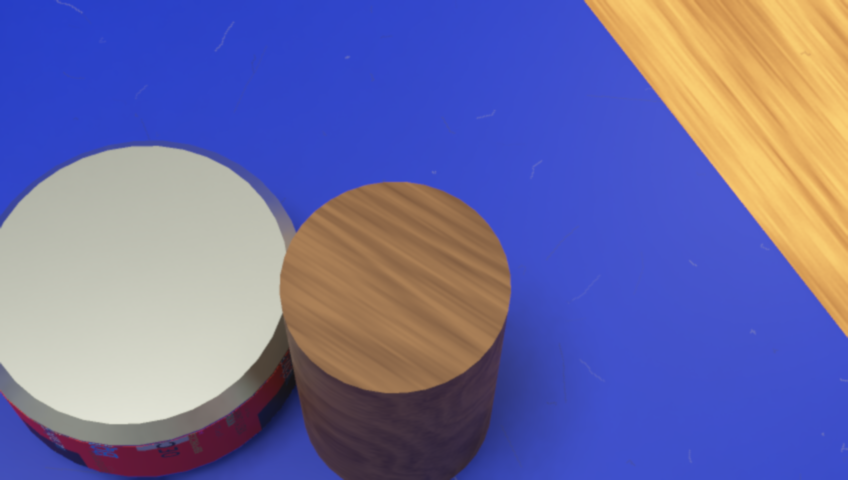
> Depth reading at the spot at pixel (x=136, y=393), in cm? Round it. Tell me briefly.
Measured from the camera, the spot at pixel (x=136, y=393) is 35 centimetres away.
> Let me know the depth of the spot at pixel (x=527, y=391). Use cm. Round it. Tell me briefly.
The distance between the lens and the spot at pixel (x=527, y=391) is 39 centimetres.
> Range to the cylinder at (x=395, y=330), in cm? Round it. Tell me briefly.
From where the picture was taken, the cylinder at (x=395, y=330) is about 31 centimetres away.
